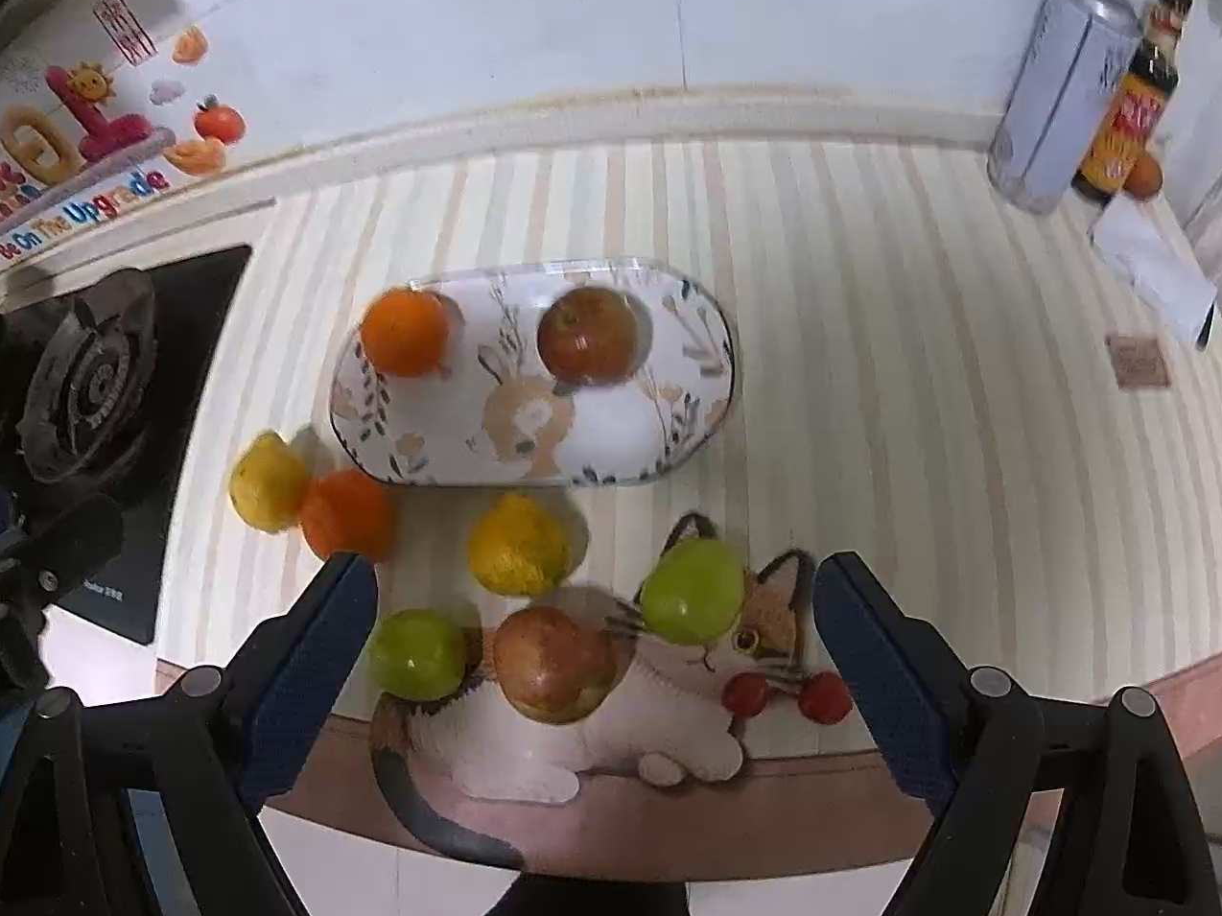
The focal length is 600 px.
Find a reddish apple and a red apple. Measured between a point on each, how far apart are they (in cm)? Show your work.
Reddish apple: pixel (554, 664), depth: about 27.3 cm
Red apple: pixel (588, 334), depth: about 34.8 cm
Offset in the image plane: about 17.0 cm
Depth offset = 34.8 - 27.3 = 7.5 cm
Straight-line distance = sqrt(offset in the image plane^2 + depth offset^2) = sqrt(17.0^2 + 7.5^2) = 18.6 cm
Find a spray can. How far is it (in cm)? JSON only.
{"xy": [1061, 112], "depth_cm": 30.8}
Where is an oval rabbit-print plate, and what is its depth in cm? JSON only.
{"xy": [674, 442], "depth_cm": 35.6}
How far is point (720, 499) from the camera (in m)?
0.355
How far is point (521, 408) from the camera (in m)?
0.393
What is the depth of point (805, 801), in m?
0.268
